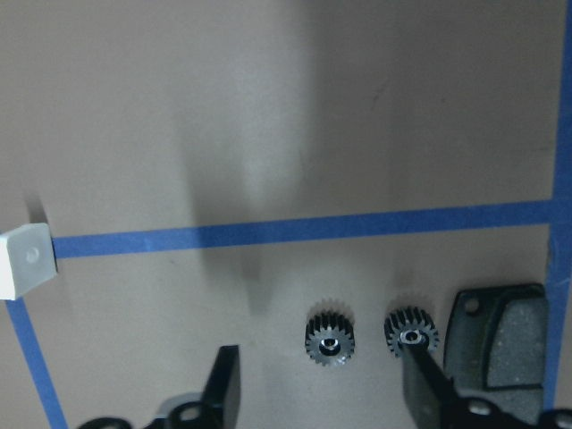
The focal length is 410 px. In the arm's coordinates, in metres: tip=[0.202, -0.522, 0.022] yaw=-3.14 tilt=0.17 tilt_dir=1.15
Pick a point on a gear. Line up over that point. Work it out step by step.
Gear: at (331, 341)
Going straight down, the gripper lands at: (320, 336)
Gap right in the picture ~ 0.005 m
Gap up in the picture ~ -0.005 m
Picture right, in the arm's axes = (cos(yaw), sin(yaw)) = (cos(-3.14), sin(-3.14)) = (-1.000, -0.002)
Picture up, in the arm's axes = (-sin(yaw), cos(yaw)) = (0.002, -1.000)
Move = gap right * picture right + gap up * picture up = 0.005 * (-1.000, -0.002) + (-0.005) * (0.002, -1.000) = (-0.005, 0.005) m
Target = tip + move = (0.202, -0.522) + (-0.005, 0.005) = (0.197, -0.517) m
Distance to move = sqrt((-0.005)**2 + 0.005**2) = 0.007 m
Lined up before the move (within 0.02 m)? 0.007 < 0.02, so yes
